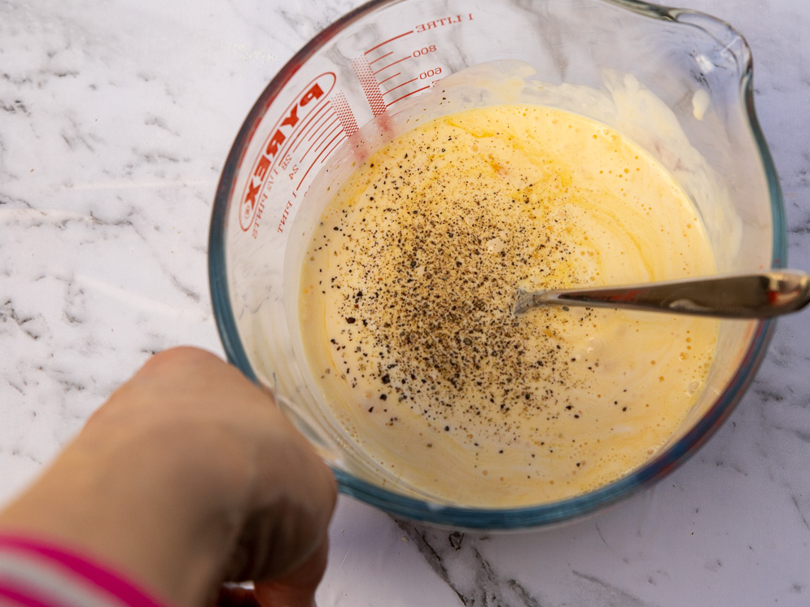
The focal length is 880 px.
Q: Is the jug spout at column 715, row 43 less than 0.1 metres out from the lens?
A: No.
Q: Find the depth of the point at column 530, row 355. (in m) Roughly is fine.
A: About 0.24 metres.
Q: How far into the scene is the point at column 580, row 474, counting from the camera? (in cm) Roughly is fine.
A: About 24 centimetres.
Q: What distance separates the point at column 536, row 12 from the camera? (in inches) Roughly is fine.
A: About 10 inches.
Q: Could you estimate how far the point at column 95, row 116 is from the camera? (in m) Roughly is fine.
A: About 0.28 metres.
